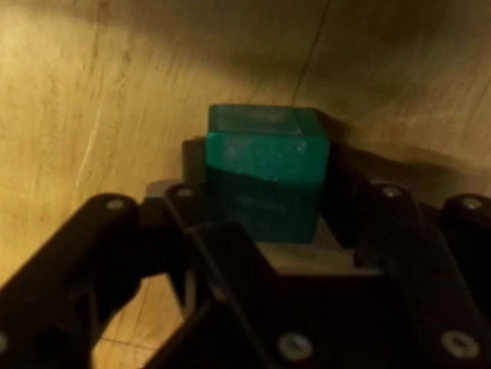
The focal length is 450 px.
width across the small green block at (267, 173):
37 mm
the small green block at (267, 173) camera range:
141 mm
